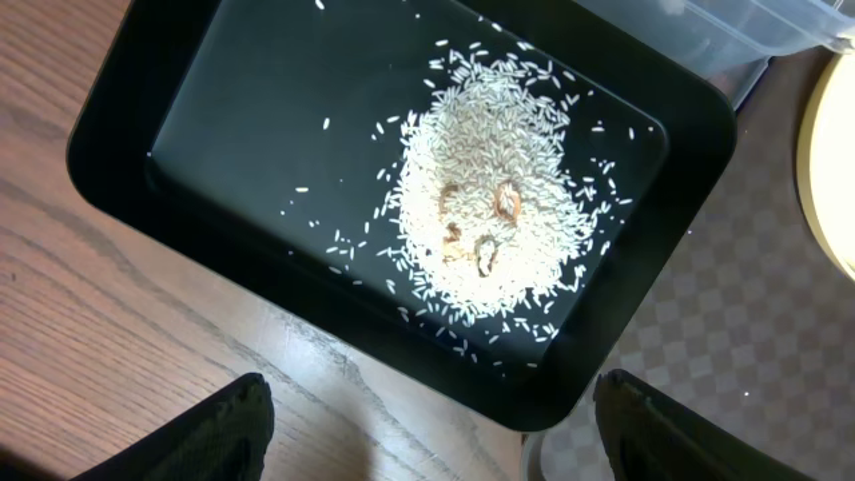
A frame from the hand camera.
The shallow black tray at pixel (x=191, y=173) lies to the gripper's left.
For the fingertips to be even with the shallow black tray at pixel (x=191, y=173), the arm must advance 161mm.
